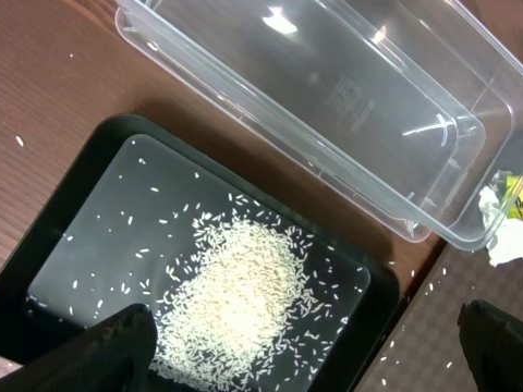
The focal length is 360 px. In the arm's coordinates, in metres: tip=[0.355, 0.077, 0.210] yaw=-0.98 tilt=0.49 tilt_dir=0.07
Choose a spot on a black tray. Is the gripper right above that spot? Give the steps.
Black tray: pixel (133, 158)
Where the gripper would land: (237, 227)
Offset right in the image ≈ -0.082 m
Offset up in the image ≈ 0.056 m
Image right, in the arm's axes = (cos(yaw), sin(yaw)) = (cos(-0.98), sin(-0.98)) = (0.557, -0.830)
Image up, in the arm's axes = (-sin(yaw), cos(yaw)) = (0.830, 0.557)
Move = offset right * image right + offset up * image up = -0.082 * (0.557, -0.830) + 0.056 * (0.830, 0.557) = (0.001, 0.099) m
Target = tip + move = (0.355, 0.077) + (0.001, 0.099) = (0.356, 0.176) m
Length of the move = sqrt(0.001^2 + 0.099^2) = 0.099 m
Lined up (within 0.02 m)? 0.099 >= 0.02, so no
